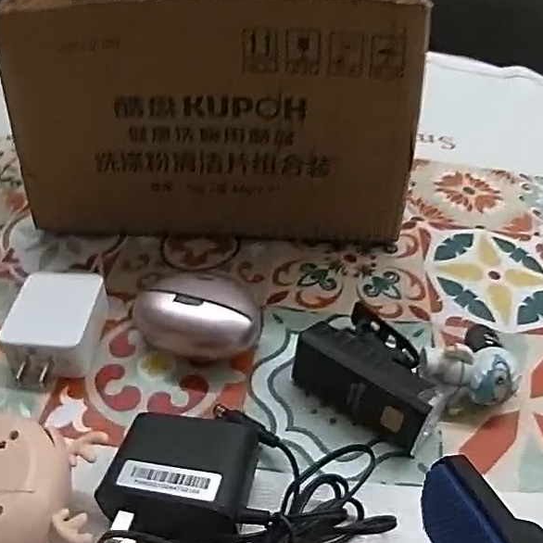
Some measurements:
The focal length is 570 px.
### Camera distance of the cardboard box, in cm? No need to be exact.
27 cm

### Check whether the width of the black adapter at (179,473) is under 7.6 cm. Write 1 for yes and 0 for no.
1

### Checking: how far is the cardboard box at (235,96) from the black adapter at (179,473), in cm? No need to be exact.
18 cm

